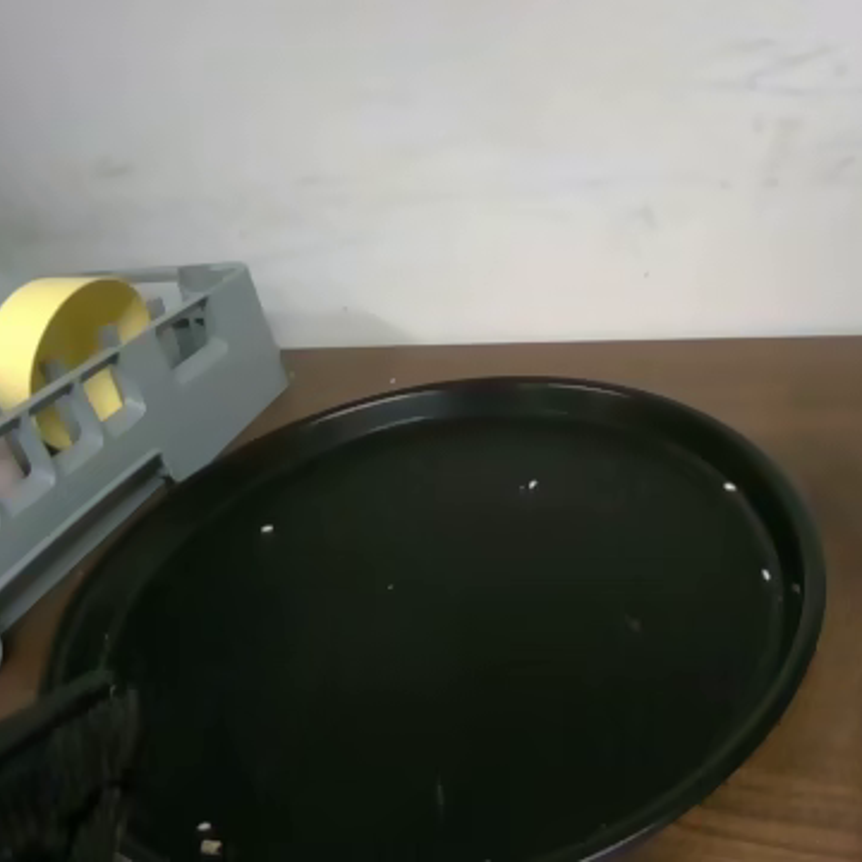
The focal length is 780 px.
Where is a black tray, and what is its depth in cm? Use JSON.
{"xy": [453, 621], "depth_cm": 35.9}
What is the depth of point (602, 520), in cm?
41.2
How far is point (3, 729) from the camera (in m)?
0.07
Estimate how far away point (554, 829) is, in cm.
26.4
